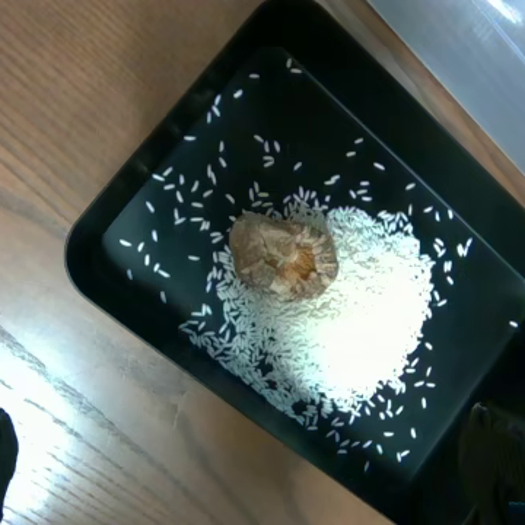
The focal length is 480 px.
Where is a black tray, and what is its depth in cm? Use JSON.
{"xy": [315, 107], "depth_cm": 28.3}
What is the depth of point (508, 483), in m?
0.08
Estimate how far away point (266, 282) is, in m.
0.27
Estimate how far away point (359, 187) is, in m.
0.29
